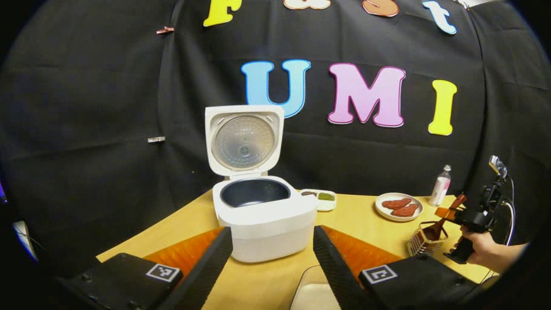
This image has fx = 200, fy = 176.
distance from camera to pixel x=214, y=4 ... 28 in
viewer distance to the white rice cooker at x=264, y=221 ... 14 in
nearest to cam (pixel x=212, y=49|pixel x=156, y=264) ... pixel x=156, y=264
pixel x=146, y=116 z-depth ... 33 in
